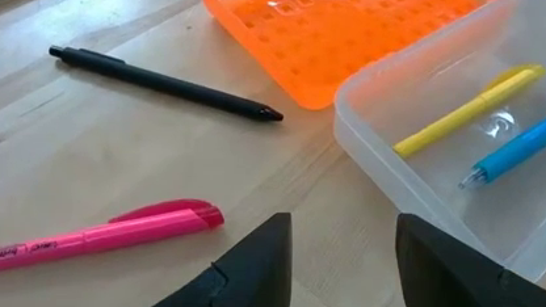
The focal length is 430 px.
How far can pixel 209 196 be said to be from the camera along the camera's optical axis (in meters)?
0.225

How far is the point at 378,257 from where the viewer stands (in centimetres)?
21.2

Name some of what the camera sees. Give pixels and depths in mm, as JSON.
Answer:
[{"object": "yellow pen", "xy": [470, 109], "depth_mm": 260}, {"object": "blue pen", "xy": [540, 137], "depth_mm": 247}, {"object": "pink highlighter", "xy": [59, 242], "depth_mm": 198}]

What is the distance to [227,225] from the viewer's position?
0.217m

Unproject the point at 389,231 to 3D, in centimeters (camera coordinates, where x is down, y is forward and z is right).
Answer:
(4.1, 22.0, 6.2)

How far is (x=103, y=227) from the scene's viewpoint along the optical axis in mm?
203

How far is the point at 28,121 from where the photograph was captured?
0.800 ft

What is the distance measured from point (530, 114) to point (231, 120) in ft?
0.653

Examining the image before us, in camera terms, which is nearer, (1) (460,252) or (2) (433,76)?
(1) (460,252)

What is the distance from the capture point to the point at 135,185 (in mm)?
226

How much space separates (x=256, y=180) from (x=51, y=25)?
172mm

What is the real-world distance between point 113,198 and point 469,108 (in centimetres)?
21.4

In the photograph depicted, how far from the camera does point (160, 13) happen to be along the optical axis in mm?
301

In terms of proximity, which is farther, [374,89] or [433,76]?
[433,76]

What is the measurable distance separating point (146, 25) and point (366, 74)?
0.501ft

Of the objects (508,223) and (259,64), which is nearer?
(508,223)

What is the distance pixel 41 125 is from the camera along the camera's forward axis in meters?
0.243

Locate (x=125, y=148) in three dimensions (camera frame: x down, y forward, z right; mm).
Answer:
(-2, 238, -79)
